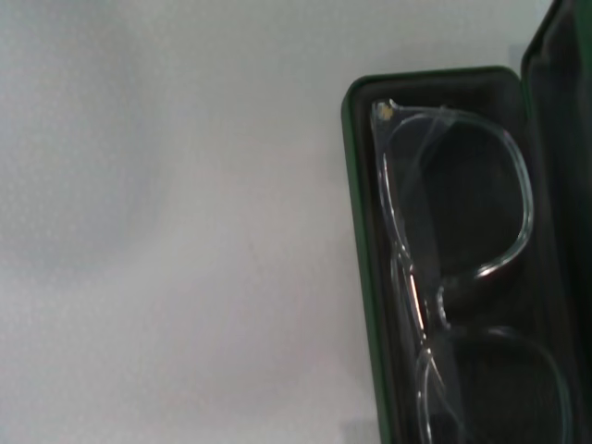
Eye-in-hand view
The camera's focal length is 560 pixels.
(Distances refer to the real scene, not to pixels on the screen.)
### Any idea how far the spot at [114, 242] is from the spot at [90, 159]?
1.3 inches

### Camera-to-spot at [15, 142] range?
8.0 inches

### How far away from the viewer does the spot at [280, 336] sit?
8.2 inches

### How far away from the viewer does the spot at [25, 287] sit?
7.8 inches

